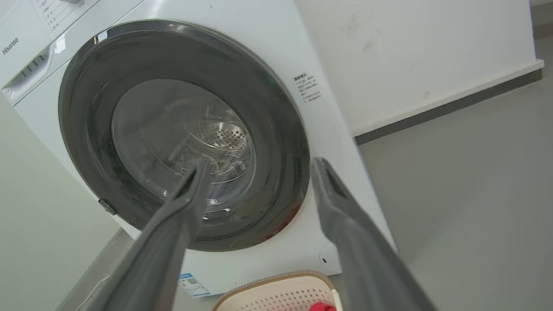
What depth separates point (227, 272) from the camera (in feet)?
2.272

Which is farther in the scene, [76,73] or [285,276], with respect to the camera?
[285,276]

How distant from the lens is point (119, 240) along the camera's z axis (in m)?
1.328

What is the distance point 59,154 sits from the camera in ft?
1.732

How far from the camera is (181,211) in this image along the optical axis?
0.084 metres

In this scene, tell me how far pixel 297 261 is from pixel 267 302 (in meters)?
0.117

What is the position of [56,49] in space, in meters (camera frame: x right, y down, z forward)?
(-0.392, -0.189, 0.413)

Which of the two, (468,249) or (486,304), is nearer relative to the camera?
(486,304)

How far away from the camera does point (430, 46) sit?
90.4 centimetres

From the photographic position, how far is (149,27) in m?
0.341

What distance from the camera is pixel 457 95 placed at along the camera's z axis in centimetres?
96.8

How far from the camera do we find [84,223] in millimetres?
1188

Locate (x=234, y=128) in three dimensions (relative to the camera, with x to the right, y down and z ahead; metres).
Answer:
(-0.088, -0.055, 0.514)

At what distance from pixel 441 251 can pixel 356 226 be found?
0.683 meters

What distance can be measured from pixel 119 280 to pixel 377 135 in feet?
3.680

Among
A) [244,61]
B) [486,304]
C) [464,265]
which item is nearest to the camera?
[244,61]

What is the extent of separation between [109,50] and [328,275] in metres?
0.665

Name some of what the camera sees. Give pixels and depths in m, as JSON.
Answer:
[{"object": "drawer panel", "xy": [38, 24], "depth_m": 0.396}, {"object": "brand name", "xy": [10, 45], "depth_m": 0.417}, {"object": "white washing machine", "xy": [247, 18], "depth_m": 0.366}]
